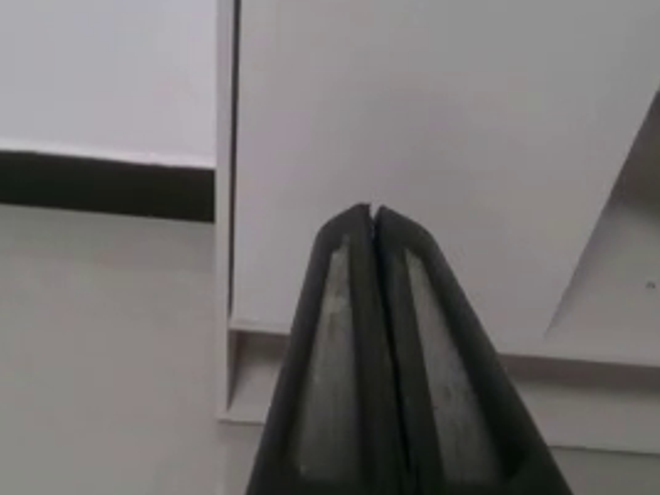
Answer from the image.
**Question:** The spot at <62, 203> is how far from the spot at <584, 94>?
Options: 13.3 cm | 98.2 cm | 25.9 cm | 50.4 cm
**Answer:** 50.4 cm

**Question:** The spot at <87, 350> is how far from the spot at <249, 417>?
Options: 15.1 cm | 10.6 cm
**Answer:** 15.1 cm

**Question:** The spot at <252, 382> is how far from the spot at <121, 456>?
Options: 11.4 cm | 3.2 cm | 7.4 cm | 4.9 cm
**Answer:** 11.4 cm

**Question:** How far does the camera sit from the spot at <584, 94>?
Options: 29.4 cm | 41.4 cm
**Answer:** 41.4 cm

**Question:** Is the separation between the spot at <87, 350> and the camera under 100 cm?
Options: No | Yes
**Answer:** Yes

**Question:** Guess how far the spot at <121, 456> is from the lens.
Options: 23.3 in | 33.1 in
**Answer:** 23.3 in

